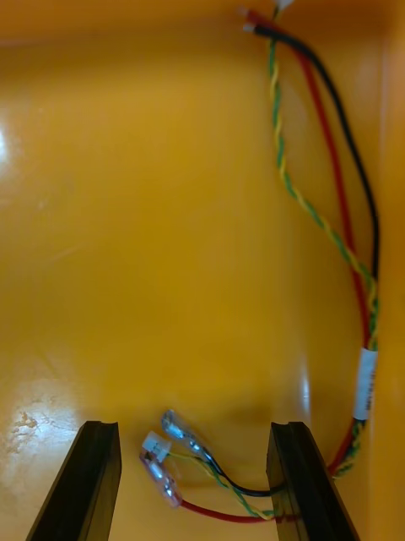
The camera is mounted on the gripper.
Question: Camera-to-spot at pixel (163,371) range? Use a full sentence.
Answer: Looking through the camera, the spot at pixel (163,371) is about 10.7 cm away.

Question: Please report the distance between the lens and the spot at pixel (237,323). Use a full sentence.
Answer: The photo places the spot at pixel (237,323) at a depth of 10.4 cm.

Question: Camera distance of the spot at pixel (143,28)? Use a full sentence.
Answer: In camera coordinates, the spot at pixel (143,28) has a depth of 8.2 cm.

Question: depth of the spot at pixel (186,35)
Use a full sentence.
Answer: The spot at pixel (186,35) sits 8.3 cm from the camera.

Question: Give an estimate of the distance between the spot at pixel (143,28) and the spot at pixel (163,371). Use a full sentence.
Answer: The vector from the spot at pixel (143,28) to the spot at pixel (163,371) has a length of 9.6 cm.

